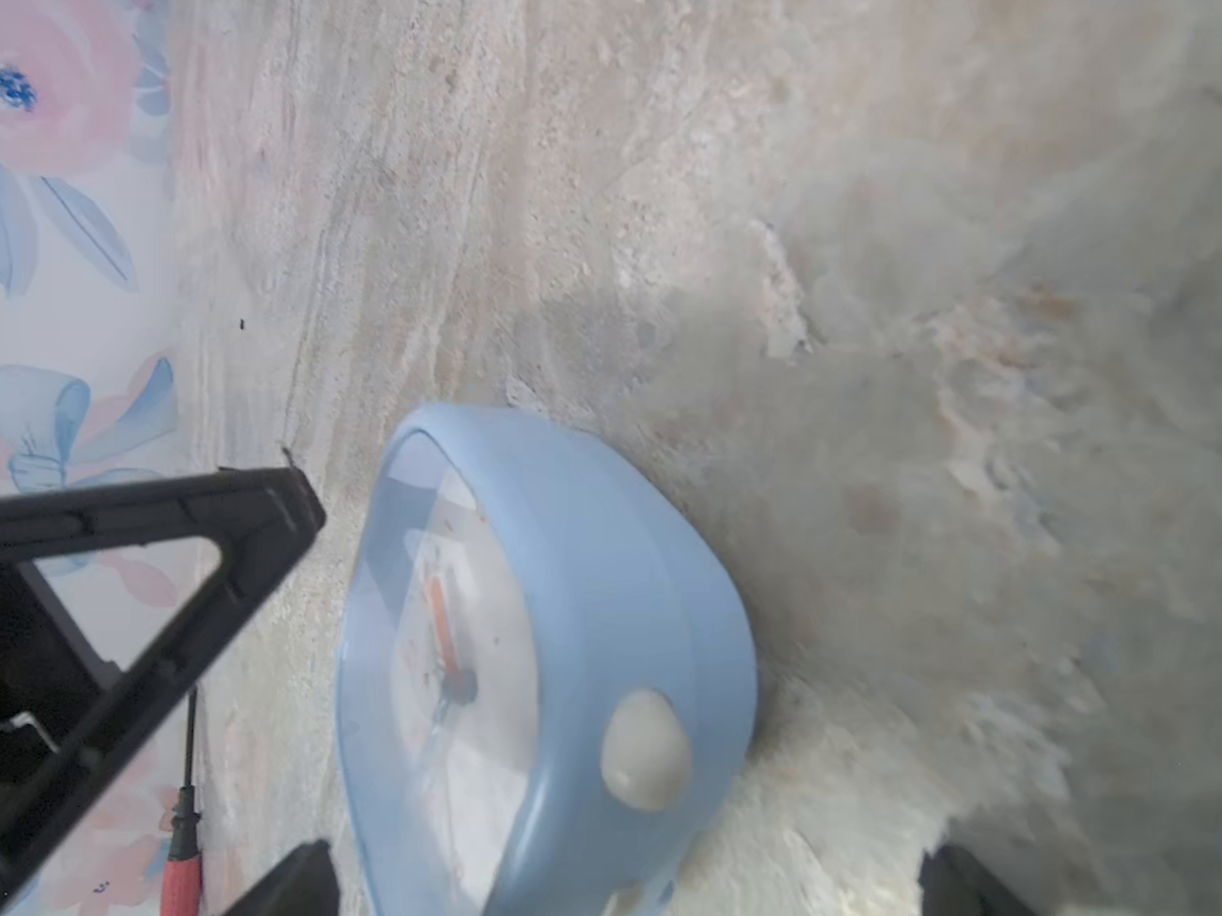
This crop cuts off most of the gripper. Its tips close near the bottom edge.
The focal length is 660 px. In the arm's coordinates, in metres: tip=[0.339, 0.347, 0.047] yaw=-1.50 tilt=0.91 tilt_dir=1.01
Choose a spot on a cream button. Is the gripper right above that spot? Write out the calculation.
Cream button: pixel (648, 746)
Where the gripper would land: (643, 885)
Offset right in the picture ≈ 0.006 m
Offset up in the picture ≈ 0.021 m
Picture right, in the arm's axes = (cos(yaw), sin(yaw)) = (cos(-1.50), sin(-1.50)) = (0.071, -0.997)
Picture up, in the arm's axes = (-sin(yaw), cos(yaw)) = (0.997, 0.071)
Move = offset right × picture right + offset up × picture up = 0.006 × (0.071, -0.997) + 0.021 × (0.997, 0.071) = (0.021, -0.004) m
Target = tip + move = (0.339, 0.347) + (0.021, -0.004) = (0.360, 0.343) m
Distance to move = √(0.021² + (-0.004)²) = 0.021 m
Lined up (within 0.02 m)? 0.021 ≥ 0.02, so no
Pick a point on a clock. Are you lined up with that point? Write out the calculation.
Clock: pixel (554, 682)
Where the gripper would land: (643, 885)
Offset right in the picture ≈ -0.002 m
Offset up in the picture ≈ 0.028 m
Picture right, in the arm's axes = (cos(yaw), sin(yaw)) = (cos(-1.50), sin(-1.50)) = (0.071, -0.997)
Picture up, in the arm's axes = (-sin(yaw), cos(yaw)) = (0.997, 0.071)
Move = offset right × picture right + offset up × picture up = -0.002 × (0.071, -0.997) + 0.028 × (0.997, 0.071) = (0.028, 0.004) m
Target = tip + move = (0.339, 0.347) + (0.028, 0.004) = (0.367, 0.351) m
Distance to move = √(0.028² + 0.004²) = 0.028 m
Lined up (within 0.02 m)? 0.028 ≥ 0.02, so no
